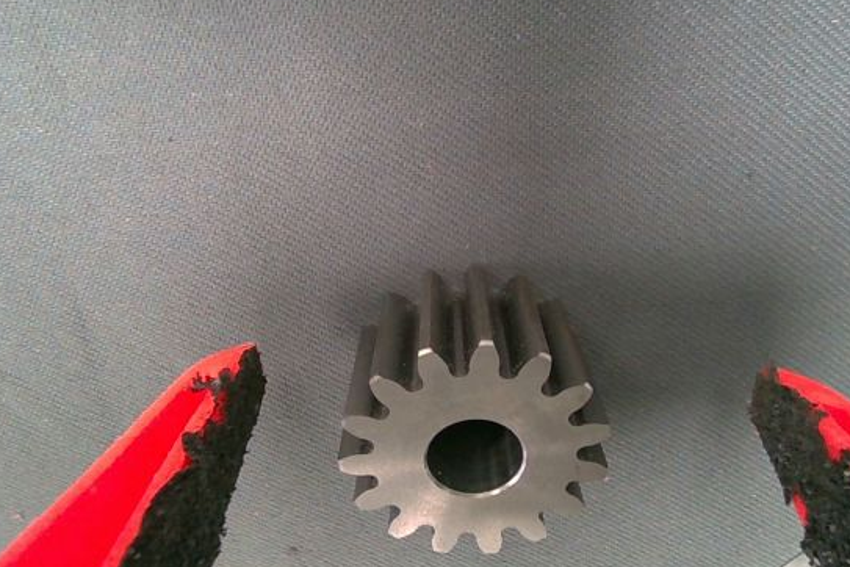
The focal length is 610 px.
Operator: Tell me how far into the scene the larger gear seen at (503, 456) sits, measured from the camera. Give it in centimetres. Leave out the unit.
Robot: 9.7
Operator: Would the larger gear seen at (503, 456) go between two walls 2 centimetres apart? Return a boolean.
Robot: False
